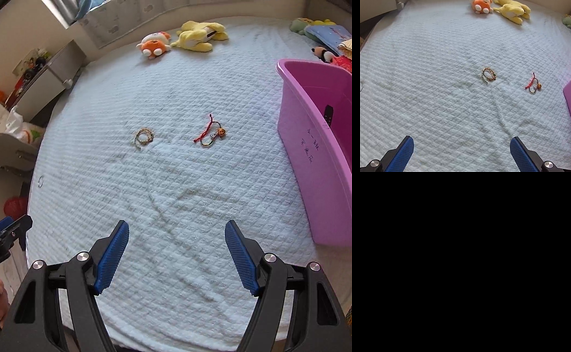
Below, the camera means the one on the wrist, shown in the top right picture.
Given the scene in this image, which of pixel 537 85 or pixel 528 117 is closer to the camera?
pixel 528 117

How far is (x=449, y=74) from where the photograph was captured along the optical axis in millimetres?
445

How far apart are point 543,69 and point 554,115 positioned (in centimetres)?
21.1

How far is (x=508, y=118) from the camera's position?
0.369m

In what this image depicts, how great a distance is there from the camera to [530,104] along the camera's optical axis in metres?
0.397

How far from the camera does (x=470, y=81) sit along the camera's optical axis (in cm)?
43.2

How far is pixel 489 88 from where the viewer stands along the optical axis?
16.65 inches

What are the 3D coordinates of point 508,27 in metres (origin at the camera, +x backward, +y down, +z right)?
(-0.637, -0.334, 0.242)

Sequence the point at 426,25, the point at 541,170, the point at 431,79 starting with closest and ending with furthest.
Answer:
the point at 541,170
the point at 431,79
the point at 426,25

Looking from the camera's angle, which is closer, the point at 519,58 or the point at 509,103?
the point at 509,103

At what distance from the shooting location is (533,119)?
36.6 centimetres

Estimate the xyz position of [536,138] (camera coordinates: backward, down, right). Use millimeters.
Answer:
(-336, 161, 228)

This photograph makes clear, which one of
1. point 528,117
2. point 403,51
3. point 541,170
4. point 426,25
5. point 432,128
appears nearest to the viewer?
point 541,170

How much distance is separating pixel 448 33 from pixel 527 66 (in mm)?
383

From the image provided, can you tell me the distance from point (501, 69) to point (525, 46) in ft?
0.740

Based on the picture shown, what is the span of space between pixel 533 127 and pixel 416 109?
378mm

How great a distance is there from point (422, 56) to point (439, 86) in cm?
16.4

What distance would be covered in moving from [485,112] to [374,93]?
1.318ft

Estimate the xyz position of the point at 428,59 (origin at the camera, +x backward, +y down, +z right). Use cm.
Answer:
(-47.3, -10.2, -14.2)

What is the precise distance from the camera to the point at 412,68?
450 millimetres

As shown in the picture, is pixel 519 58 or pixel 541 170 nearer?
pixel 541 170

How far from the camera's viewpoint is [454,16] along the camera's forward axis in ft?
2.158

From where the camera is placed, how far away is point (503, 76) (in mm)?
452
